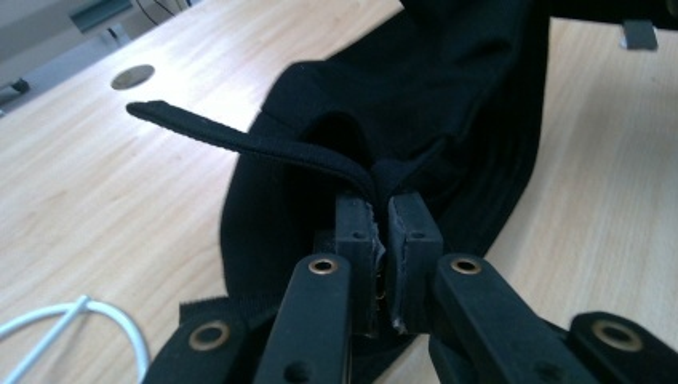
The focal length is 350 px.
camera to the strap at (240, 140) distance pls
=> ~0.092 m.
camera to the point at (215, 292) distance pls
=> ~0.203 m.
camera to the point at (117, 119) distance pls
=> ~0.339 m.
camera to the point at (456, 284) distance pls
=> ~0.066 m.
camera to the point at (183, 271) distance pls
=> ~0.216 m.
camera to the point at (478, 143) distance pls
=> ~0.216 m.
